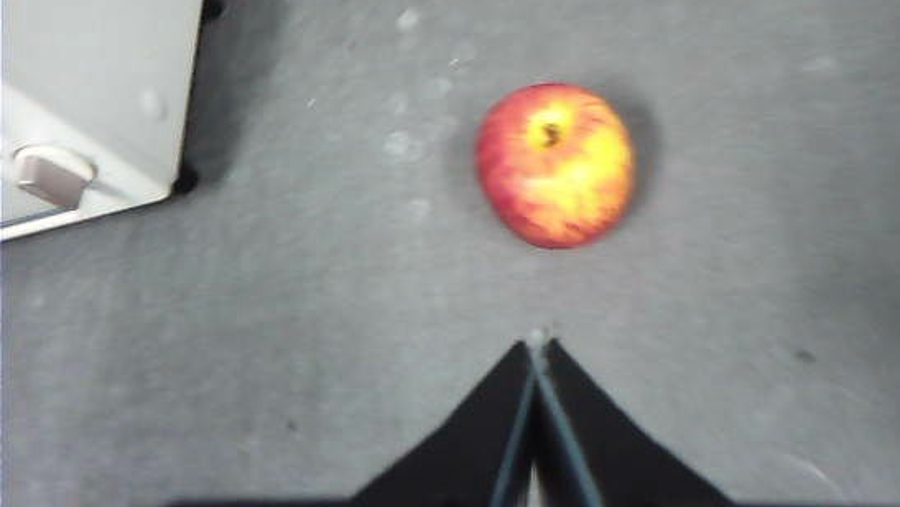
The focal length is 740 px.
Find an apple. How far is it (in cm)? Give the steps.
Location: (553, 147)
Edge pixels: (554, 83), (554, 247)
Span in the image = 247 - 83 = 164 px
Real span ≈ 7.9 cm
Depth = focal length × real span / span in the image = 740 × 7.9 / 164 = 35.6 cm
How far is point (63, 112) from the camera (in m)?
0.354
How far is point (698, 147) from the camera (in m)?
0.381
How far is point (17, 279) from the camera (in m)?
0.466
